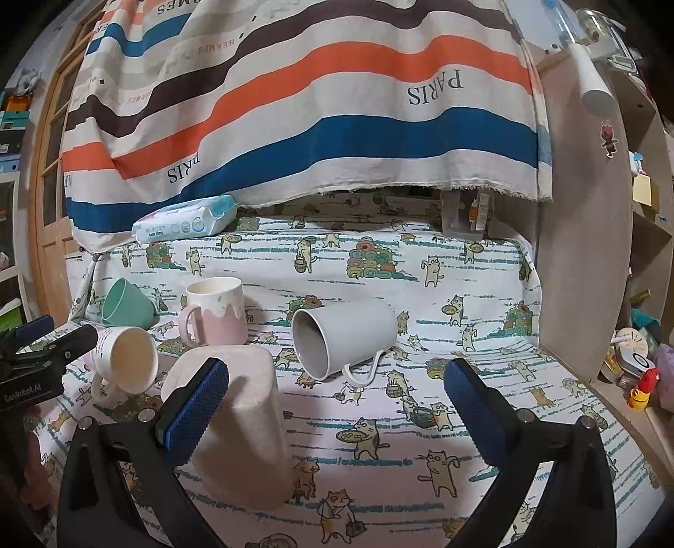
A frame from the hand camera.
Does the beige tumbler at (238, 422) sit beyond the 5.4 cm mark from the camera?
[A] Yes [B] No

A

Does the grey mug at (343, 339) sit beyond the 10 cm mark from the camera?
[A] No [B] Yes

B

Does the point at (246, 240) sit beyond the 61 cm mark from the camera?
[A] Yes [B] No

B

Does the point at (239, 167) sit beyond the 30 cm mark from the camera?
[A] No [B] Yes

B

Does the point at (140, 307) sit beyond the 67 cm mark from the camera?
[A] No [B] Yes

A

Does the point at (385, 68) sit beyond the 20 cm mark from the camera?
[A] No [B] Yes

B

